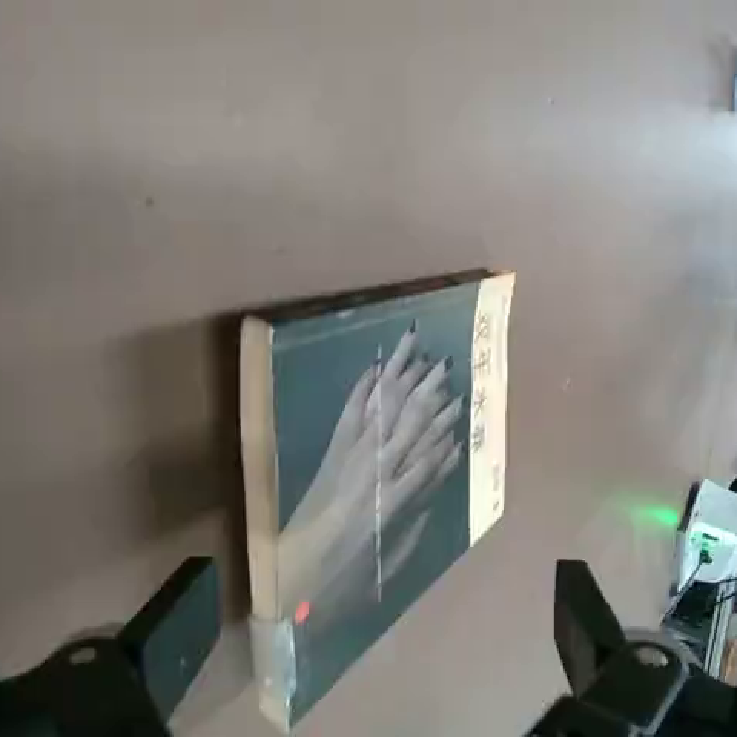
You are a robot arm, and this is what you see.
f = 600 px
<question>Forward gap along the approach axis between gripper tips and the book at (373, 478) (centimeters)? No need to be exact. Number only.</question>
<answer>11</answer>
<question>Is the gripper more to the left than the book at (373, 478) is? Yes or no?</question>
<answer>No</answer>
